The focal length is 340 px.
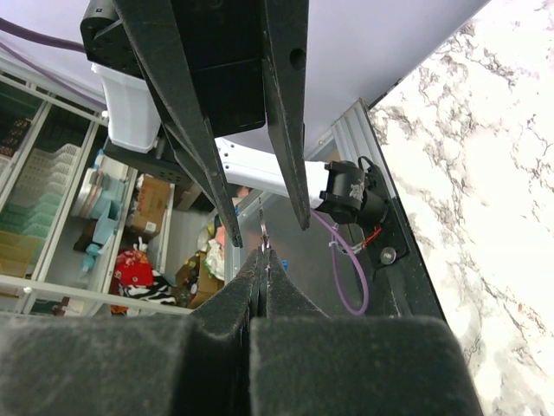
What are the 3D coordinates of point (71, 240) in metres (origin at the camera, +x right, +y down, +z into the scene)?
(-1.399, 0.206, 2.265)

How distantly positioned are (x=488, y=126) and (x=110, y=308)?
7.398 feet

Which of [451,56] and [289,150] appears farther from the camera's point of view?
[451,56]

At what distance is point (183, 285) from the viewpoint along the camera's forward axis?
2248mm

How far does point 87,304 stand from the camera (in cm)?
199.8

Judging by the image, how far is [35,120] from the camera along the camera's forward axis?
7.311 ft

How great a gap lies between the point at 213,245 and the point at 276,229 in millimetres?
1474

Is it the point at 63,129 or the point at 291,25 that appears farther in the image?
the point at 63,129

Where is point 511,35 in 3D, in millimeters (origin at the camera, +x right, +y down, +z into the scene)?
(358, -269, 518)

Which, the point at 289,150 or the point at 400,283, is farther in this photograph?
the point at 400,283

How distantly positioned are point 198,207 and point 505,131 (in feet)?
8.461

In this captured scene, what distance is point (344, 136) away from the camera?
2.544ft

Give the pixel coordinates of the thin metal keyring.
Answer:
(264, 233)

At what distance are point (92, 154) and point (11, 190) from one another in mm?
543

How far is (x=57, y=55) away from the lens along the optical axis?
2.029ft

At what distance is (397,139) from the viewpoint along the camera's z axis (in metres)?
0.640

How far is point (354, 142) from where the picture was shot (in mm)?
740

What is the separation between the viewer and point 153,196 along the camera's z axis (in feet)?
7.881
